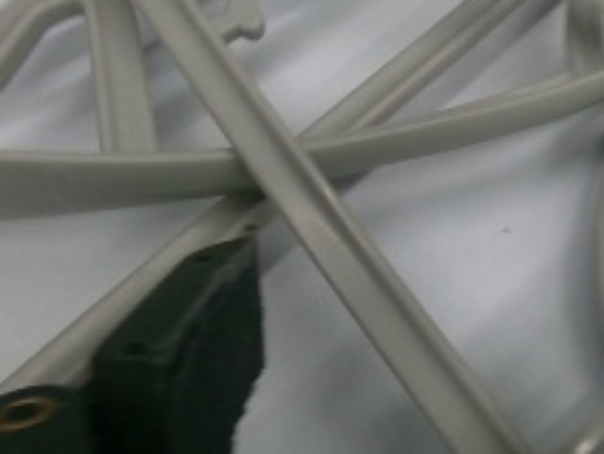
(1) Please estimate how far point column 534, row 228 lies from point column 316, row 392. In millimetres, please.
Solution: 64
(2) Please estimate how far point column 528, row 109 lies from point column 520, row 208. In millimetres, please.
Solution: 24
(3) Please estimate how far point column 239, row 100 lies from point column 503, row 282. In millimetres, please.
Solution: 72
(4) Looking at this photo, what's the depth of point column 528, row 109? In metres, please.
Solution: 0.142
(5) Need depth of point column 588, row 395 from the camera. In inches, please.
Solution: 4.7
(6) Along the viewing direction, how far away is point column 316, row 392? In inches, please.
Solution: 5.0
